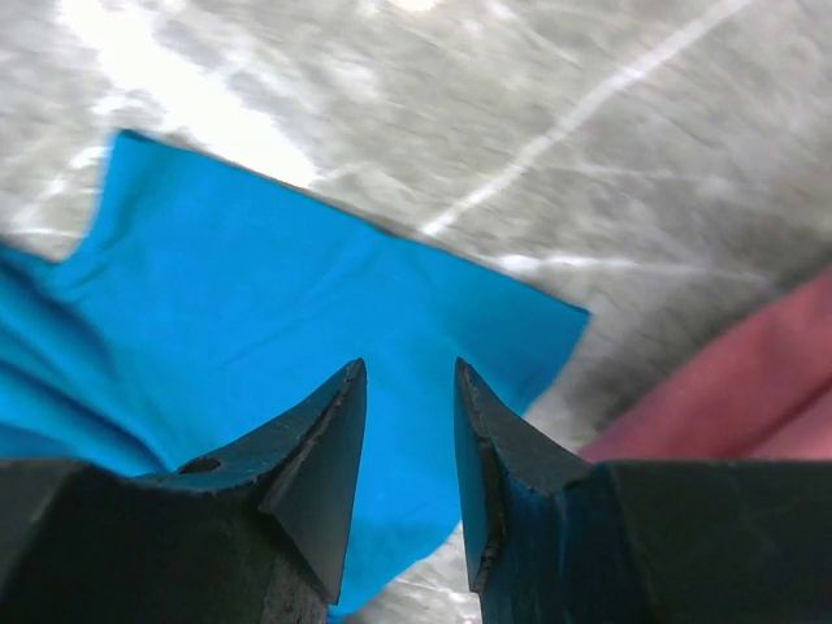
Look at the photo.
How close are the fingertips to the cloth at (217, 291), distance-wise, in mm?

88 millimetres

